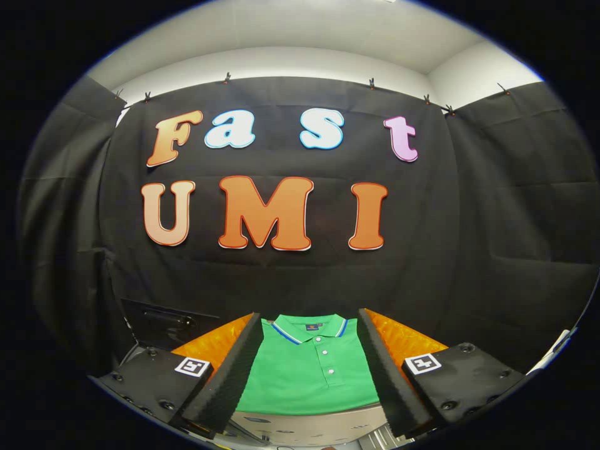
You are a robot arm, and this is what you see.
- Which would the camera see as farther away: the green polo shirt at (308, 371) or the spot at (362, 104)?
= spot at (362, 104)
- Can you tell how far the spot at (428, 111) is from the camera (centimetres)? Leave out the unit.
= 90.5
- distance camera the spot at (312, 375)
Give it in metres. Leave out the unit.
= 0.270
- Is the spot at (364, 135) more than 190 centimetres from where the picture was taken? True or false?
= False
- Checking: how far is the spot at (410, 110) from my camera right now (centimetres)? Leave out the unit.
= 89.2
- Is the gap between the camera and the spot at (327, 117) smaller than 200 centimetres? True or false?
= True
